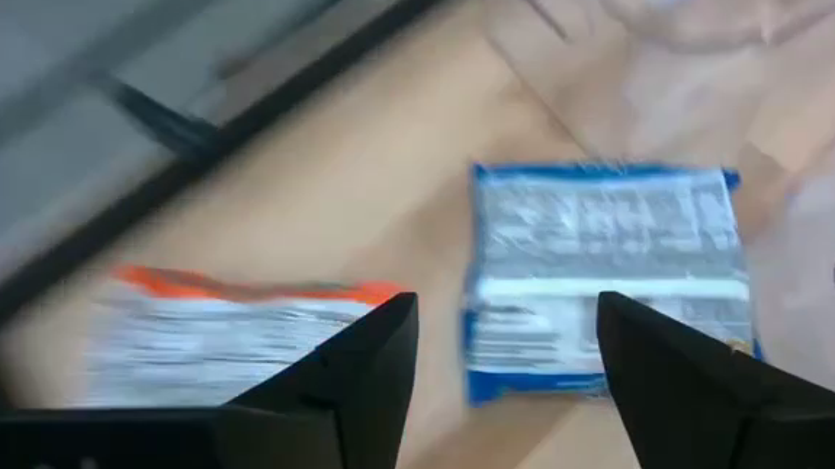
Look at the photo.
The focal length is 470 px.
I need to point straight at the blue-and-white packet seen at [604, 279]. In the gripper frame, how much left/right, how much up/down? Right: 5 centimetres, down: 3 centimetres
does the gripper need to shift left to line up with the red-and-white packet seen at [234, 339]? Yes
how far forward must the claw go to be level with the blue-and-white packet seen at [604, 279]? 9 centimetres
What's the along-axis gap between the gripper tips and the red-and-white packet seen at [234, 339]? 9 centimetres
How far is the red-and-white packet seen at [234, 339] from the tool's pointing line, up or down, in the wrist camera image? Down: 6 centimetres
